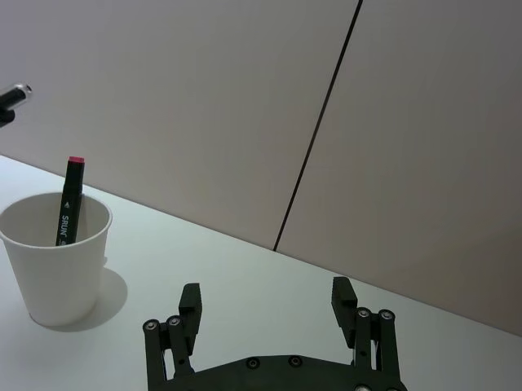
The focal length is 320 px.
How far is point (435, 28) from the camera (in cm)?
39.2
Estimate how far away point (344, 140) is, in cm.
47.3
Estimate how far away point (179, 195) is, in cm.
57.1
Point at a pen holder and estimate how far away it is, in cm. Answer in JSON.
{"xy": [53, 277], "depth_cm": 30.7}
